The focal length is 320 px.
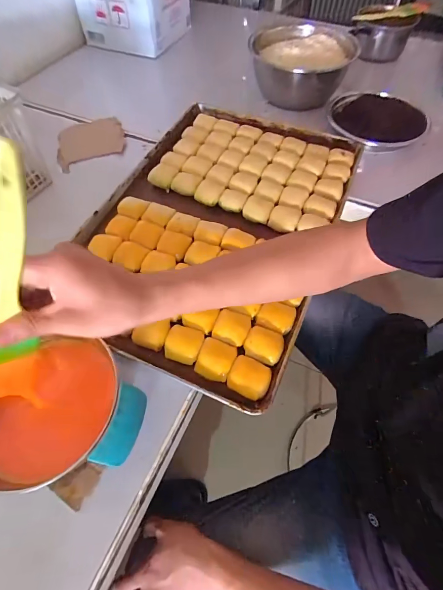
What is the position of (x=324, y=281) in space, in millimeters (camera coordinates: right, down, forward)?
(115, -15, 351)

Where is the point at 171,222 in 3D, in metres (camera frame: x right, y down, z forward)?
(-0.086, -0.125, 0.545)

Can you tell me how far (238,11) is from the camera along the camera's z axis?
3.764ft

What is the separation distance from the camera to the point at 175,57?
3.237ft

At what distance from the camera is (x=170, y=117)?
120.4cm

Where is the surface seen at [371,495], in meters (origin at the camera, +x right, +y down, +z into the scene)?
(0.191, 0.254, 0.400)

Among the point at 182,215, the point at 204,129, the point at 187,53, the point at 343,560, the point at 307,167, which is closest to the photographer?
the point at 343,560

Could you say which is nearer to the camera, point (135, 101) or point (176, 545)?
point (176, 545)

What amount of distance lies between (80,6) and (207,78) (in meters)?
0.431

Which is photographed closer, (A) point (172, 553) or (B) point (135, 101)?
(A) point (172, 553)

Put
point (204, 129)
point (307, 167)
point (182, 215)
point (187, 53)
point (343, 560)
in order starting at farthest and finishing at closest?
point (187, 53)
point (204, 129)
point (307, 167)
point (182, 215)
point (343, 560)

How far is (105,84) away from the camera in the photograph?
1.012 metres

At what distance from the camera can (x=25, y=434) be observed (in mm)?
328

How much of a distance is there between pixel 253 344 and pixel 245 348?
0.041 ft

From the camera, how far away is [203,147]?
2.131 feet

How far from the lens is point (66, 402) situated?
355 mm

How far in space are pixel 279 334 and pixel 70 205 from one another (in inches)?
21.20

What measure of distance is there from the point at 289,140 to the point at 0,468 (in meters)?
0.707

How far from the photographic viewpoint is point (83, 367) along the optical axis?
371mm

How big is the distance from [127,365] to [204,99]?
1146 mm

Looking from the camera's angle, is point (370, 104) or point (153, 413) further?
point (370, 104)

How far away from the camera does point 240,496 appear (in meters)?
0.468

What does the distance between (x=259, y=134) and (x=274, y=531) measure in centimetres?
69.9
